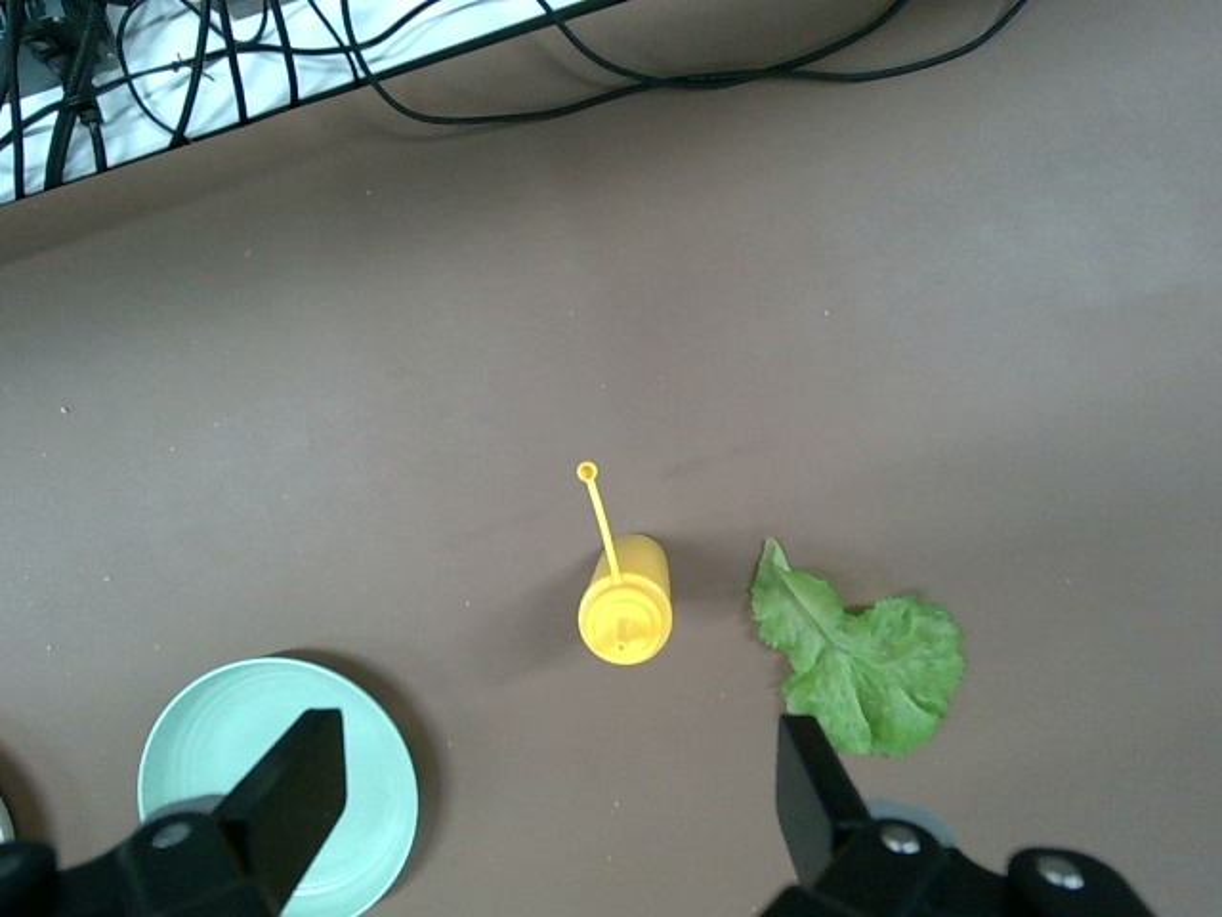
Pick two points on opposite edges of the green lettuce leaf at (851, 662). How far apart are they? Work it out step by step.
True size ≈ 13.8 cm
Endpoints: (758, 625), (947, 701)
Size in the image = √((947 − 758)² + (701 − 625)²) = 204 px
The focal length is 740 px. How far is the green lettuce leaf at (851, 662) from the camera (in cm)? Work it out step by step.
Depth = focal length × true size ÷ size in the image = 740 × 13.8 ÷ 204 = 50.1 cm
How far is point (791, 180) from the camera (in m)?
0.494
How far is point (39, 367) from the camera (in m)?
0.530
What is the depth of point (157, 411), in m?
0.526
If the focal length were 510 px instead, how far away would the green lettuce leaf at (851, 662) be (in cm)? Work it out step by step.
Depth = focal length × true size ÷ size in the image = 510 × 13.8 ÷ 204 = 34.5 cm
